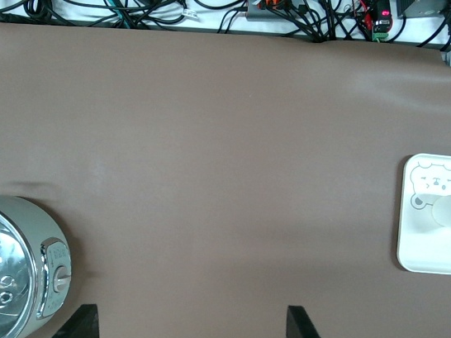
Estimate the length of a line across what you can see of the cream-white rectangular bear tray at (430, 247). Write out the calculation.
Real span: about 22.1 cm
Edges: (434, 273), (443, 156)
Span in the image = sqrt((443 - 434)^2 + (273 - 156)^2) = 117 px
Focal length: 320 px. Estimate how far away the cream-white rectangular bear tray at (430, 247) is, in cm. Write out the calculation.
Distance = focal length * real span / span in the image = 320 * 22.1 / 117 = 60.4 cm
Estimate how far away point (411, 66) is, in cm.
60.7
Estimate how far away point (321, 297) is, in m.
0.59
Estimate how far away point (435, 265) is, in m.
0.60
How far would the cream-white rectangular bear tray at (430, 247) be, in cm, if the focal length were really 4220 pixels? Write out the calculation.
Distance = focal length * real span / span in the image = 4220 * 22.1 / 117 = 797.1 cm
